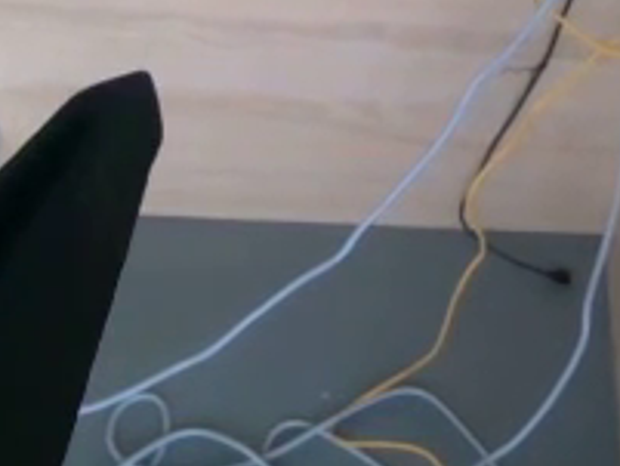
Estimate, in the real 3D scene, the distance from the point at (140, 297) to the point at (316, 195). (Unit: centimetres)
approximately 22cm
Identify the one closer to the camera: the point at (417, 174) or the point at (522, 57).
the point at (522, 57)
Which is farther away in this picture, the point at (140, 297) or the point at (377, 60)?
the point at (140, 297)
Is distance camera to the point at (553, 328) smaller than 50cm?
no
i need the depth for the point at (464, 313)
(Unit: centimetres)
approximately 115cm
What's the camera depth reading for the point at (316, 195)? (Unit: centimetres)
approximately 121cm
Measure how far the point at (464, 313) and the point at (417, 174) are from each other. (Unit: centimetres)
approximately 16cm
